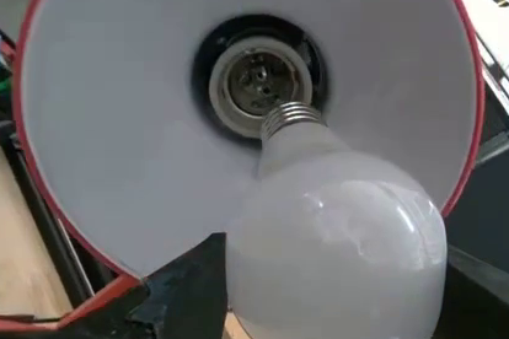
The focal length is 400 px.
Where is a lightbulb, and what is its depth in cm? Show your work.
Position in the image: (337, 231)
Opposite edges: (239, 217), (443, 285)
Size in pixels = sqrt((443 - 239)^2 + (285 - 217)^2) = 215 px
Physical size ≈ 4.8 cm
Depth = focal length * physical size / size in pixels = 400 * 4.8 / 215 = 8.9 cm
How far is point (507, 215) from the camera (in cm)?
142.9
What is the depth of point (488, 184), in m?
1.444
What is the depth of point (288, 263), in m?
0.084
